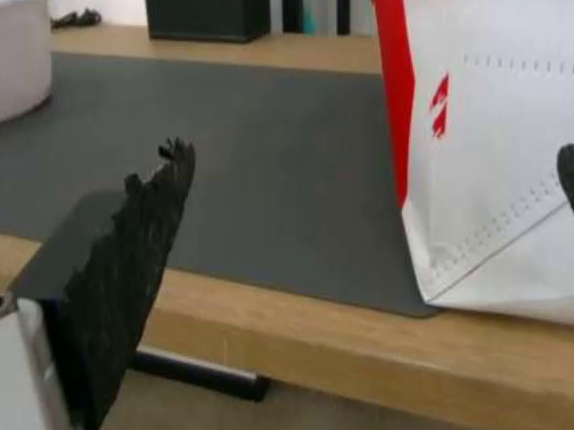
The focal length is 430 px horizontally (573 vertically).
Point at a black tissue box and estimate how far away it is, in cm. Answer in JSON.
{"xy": [193, 4], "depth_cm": 79.0}
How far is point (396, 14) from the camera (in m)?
0.232
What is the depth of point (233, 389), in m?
1.189
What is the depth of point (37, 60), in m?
0.469
